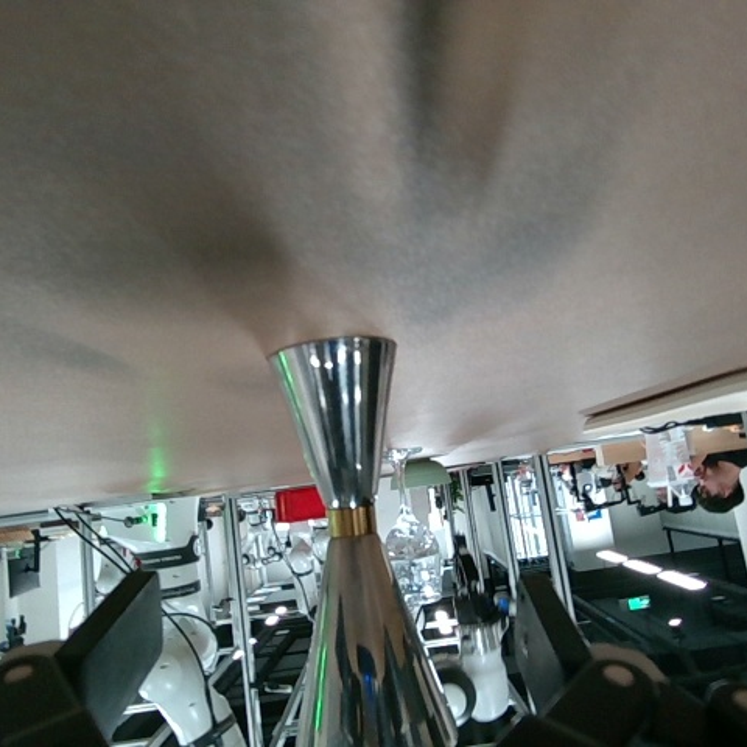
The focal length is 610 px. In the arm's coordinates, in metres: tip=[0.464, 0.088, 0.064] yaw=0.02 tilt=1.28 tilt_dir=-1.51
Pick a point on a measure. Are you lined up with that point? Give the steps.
Measure: at (336, 420)
Where the gripper would land if lowered straight down: (338, 608)
Offset right in the picture: about 0.007 m
Offset up in the picture: about -0.002 m
Picture right, in the arm's axes = (cos(yaw), sin(yaw)) = (cos(0.02), sin(0.02)) = (1.000, 0.020)
Picture up, in the arm's axes = (-sin(yaw), cos(yaw)) = (-0.020, 1.000)
Move = offset right * picture right + offset up * picture up = 0.007 * (1.000, 0.020) + (-0.002) * (-0.020, 1.000) = (0.007, -0.002) m
Target = tip + move = (0.464, 0.088) + (0.007, -0.002) = (0.471, 0.086) m
Length of the move = sqrt(0.007^2 + (-0.002)^2) = 0.007 m
Lined up (within 0.02 m)? 0.007 < 0.02, so yes
